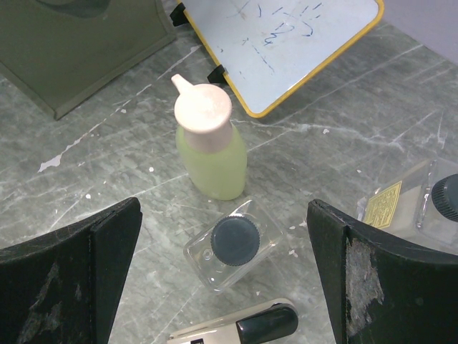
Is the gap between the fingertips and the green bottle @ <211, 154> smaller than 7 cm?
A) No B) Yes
A)
